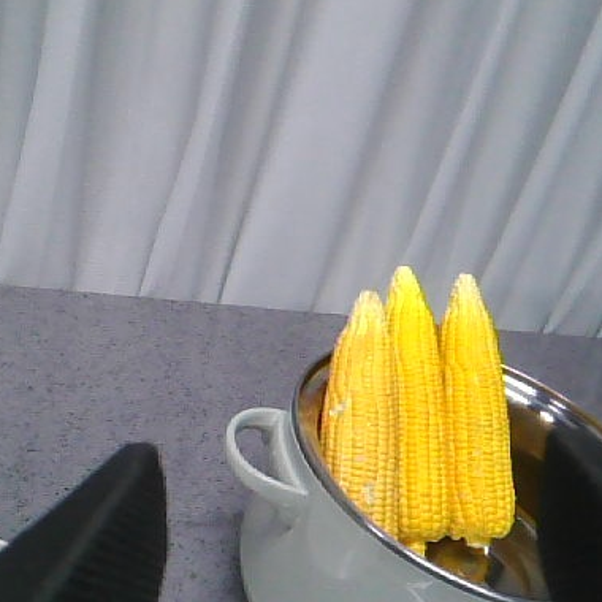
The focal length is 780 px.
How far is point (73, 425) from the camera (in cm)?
59.2
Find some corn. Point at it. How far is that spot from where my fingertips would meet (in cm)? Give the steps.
Where the fingertips would meet: at (353, 487), depth ≈ 12.0 cm
Corn: at (469, 341), depth ≈ 53.4 cm
Forward = object depth - fingertip depth = 53.4 - 12.0 = 41.4 cm
Right of the fingertips ≈ 8.0 cm
Down from the fingertips ≈ 0.4 cm
Distance = √(forward² + right² + down²) = √(41.4² + 8.0² + 0.4²) = 42.2 cm
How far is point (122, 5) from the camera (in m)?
0.66
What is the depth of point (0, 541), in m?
0.48
